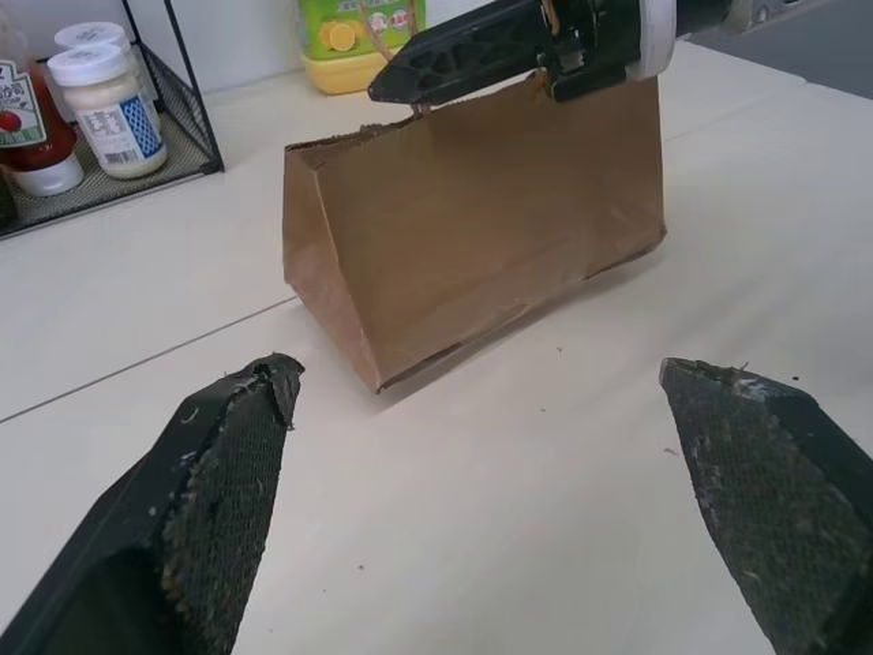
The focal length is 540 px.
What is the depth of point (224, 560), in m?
0.07
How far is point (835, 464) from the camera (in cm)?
6.3
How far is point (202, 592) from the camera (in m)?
0.06
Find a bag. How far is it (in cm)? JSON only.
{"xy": [431, 228], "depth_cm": 25.4}
